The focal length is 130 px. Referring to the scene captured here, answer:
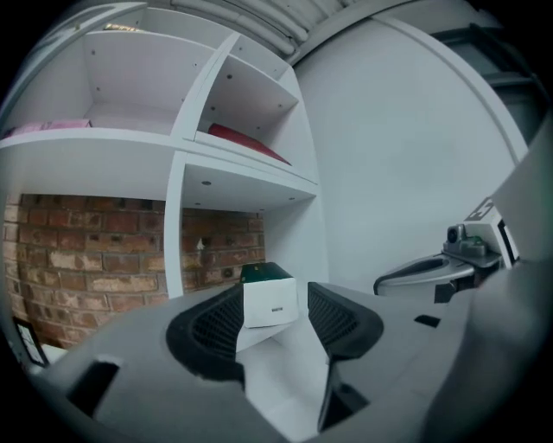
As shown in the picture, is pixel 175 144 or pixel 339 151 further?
pixel 339 151

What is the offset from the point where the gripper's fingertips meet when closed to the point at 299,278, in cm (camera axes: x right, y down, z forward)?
(5.1, 9.6, 21.0)

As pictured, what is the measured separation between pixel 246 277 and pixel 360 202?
55.0cm

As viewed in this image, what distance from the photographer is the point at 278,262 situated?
38.5cm

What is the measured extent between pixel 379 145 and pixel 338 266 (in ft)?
1.919

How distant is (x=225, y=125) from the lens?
414 millimetres

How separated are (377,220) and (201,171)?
59.7cm

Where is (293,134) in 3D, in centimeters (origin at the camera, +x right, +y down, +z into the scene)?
(5.1, -26.4, 35.4)

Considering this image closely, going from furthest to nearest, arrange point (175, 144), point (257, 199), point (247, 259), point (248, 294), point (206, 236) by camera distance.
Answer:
point (247, 259) > point (206, 236) > point (257, 199) > point (248, 294) > point (175, 144)

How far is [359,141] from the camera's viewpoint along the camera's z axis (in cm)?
49.6

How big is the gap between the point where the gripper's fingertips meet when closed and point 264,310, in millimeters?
99

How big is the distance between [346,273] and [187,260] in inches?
25.79

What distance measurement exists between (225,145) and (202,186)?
7.7 centimetres

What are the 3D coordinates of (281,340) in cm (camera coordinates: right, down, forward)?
(1.6, 42.3, 36.5)

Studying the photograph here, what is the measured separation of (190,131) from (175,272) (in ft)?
0.538

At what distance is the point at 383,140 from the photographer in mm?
414

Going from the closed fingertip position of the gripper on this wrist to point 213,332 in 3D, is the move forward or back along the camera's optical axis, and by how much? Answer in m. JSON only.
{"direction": "back", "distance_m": 0.052}

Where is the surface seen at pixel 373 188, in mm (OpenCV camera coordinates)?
(407, -137, 466)

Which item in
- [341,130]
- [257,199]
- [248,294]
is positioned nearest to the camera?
[248,294]

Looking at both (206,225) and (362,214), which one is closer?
(206,225)

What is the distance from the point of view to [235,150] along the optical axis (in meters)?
0.168

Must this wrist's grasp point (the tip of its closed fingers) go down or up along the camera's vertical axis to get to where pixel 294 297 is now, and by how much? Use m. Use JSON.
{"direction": "down", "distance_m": 0.063}

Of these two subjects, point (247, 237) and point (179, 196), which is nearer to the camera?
point (179, 196)

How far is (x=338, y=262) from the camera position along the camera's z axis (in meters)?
0.585

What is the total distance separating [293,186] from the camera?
0.238 m

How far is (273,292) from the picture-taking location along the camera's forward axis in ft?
0.571

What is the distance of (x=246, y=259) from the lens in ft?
1.608
